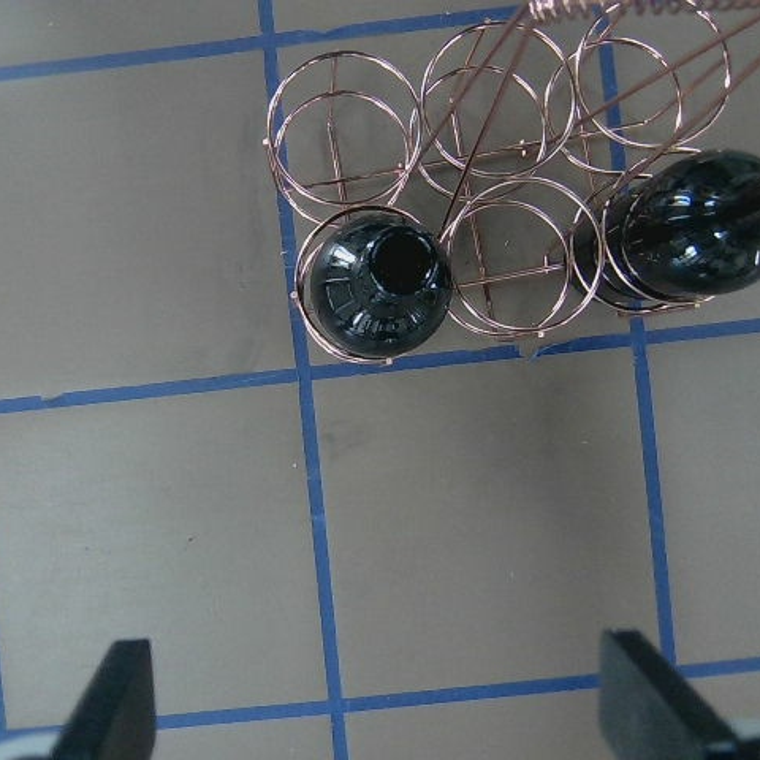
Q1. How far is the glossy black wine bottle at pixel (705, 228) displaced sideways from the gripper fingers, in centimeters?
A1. 17.1 to the right

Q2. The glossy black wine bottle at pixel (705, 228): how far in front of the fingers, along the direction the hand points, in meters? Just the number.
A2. 0.196

